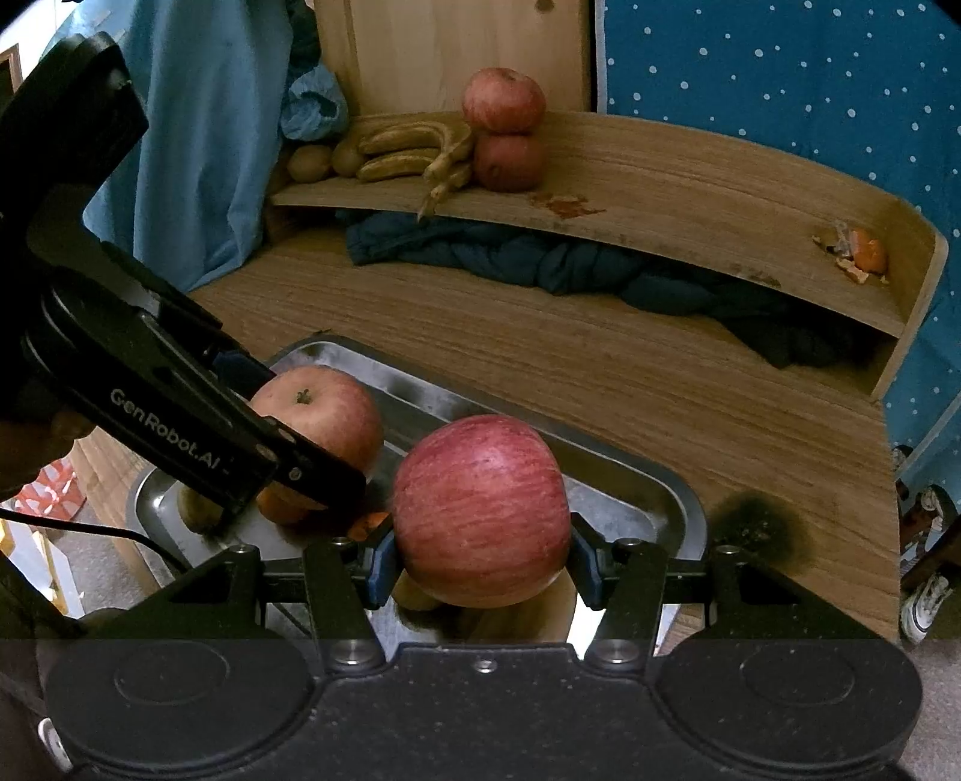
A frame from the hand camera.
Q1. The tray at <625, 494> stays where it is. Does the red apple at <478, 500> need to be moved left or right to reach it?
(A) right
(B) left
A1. A

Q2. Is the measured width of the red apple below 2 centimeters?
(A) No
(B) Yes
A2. A

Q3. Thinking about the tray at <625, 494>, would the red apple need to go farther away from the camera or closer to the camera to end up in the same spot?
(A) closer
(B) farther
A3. B

